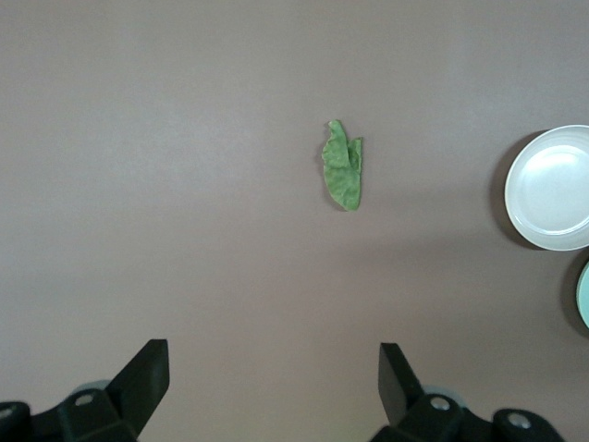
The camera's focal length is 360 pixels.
- Please tell me the depth of pixel (570, 64) as seen from the camera. Use millimeters.
= 557
- Estimate depth: pixel (516, 183). Use millimeters.
= 571
- So how far away from us is pixel (199, 238) in this picture? Use millimeters.
= 617
- What's the camera's distance to pixel (318, 290)? Use millimeters.
= 622
- Depth estimate for pixel (138, 295), please. Use millimeters.
= 634
